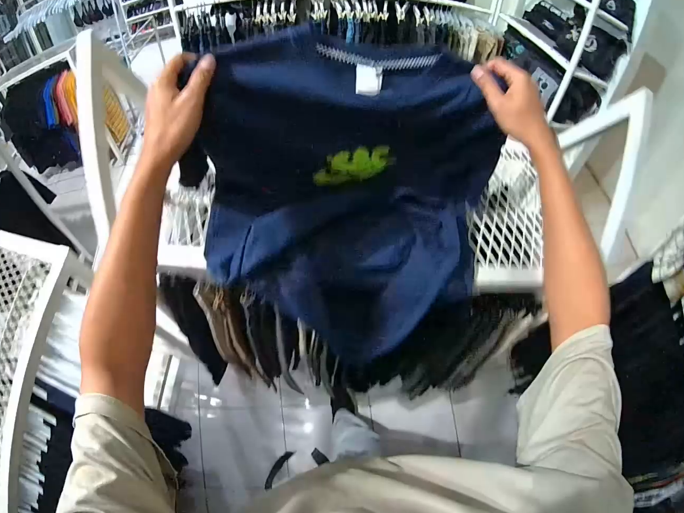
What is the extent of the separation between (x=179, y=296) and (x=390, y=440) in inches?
46.38

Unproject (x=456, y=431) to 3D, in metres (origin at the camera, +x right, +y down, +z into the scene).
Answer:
(0.564, 0.843, 1.334)

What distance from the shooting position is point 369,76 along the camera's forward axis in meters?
0.353

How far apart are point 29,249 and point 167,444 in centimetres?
99.5

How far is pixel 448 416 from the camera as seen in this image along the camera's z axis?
4.461 feet

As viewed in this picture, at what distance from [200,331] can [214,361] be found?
0.470 ft

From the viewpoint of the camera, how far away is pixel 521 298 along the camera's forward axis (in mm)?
645

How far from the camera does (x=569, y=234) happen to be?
0.981ft

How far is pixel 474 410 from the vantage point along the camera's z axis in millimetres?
1384

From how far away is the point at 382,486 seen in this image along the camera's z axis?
0.325 meters

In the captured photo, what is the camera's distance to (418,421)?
135.4 cm

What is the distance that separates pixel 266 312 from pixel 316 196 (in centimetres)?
26.9

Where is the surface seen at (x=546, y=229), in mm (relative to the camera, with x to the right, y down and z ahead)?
(246, -28, 331)

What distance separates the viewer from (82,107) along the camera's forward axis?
1.135 ft

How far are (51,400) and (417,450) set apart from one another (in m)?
1.446

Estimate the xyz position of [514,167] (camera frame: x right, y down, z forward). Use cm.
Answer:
(42.2, -20.7, 68.2)

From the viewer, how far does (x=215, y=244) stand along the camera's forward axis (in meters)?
0.491
